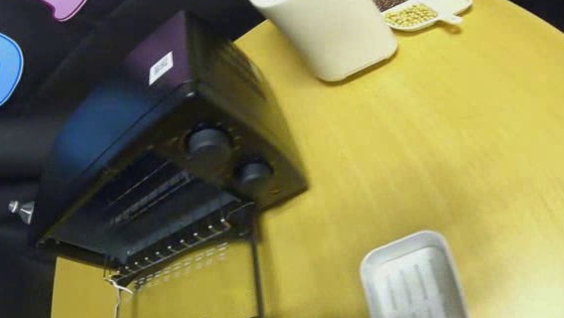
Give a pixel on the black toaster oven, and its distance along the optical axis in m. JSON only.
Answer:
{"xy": [168, 151], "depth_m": 0.259}

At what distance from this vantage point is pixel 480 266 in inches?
8.56

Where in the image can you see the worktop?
(506, 141)

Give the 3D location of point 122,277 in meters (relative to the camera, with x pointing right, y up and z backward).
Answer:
(-0.226, -0.193, -0.396)

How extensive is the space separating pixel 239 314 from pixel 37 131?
2.648 feet

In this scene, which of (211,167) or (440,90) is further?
(440,90)

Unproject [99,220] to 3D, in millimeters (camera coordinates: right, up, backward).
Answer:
(-274, -100, -428)

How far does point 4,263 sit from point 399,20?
118.6 cm

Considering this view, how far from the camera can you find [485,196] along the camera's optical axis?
247 mm

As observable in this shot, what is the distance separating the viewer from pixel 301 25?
0.333 metres

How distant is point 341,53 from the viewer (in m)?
0.374

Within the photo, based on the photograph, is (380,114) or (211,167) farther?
(380,114)

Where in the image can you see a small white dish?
(418, 2)

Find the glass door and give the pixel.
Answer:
[188, 296]

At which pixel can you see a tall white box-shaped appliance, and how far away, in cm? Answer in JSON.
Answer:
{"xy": [322, 12], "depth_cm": 31.5}

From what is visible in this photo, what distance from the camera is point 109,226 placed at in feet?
1.438

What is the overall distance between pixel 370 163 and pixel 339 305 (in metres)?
0.166

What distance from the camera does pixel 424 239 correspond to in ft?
0.775

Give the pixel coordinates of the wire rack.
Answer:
[177,251]

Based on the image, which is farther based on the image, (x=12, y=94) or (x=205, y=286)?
(x=12, y=94)

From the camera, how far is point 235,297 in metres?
0.331

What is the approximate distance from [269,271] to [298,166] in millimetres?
132

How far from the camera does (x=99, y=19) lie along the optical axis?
0.606 metres
